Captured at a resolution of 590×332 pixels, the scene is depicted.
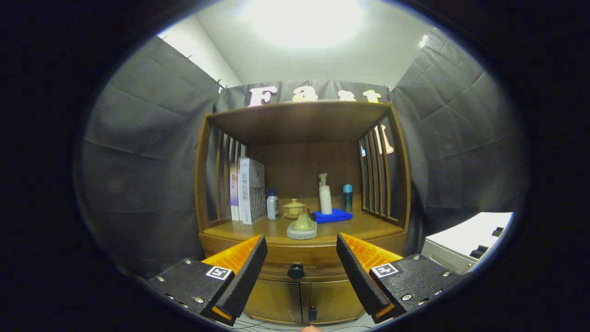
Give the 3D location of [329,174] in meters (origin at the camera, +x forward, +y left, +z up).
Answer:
(0.660, -0.133, -0.014)

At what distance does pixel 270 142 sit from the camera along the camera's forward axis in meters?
0.657

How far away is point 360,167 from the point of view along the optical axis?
639 mm

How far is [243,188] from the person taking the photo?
0.457 m

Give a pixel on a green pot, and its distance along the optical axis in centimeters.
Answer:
[302, 226], 33.8 centimeters

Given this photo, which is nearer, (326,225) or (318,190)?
(326,225)

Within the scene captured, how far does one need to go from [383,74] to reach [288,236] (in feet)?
9.693

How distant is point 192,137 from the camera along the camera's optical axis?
2.882ft

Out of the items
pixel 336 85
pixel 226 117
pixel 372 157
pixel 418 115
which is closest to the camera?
pixel 226 117

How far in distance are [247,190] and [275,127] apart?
10.28 inches

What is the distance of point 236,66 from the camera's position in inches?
73.12

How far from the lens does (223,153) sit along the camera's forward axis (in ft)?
1.581

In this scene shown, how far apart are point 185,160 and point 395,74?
10.464ft

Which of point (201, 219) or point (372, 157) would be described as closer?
point (201, 219)

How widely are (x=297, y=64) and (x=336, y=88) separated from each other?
49.65 inches

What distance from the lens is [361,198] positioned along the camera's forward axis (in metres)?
0.636

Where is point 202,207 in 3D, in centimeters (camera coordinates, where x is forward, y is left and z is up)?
(33.8, 26.3, -10.9)

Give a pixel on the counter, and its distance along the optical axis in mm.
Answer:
(363,226), 389 mm

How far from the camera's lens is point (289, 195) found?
2.153 feet
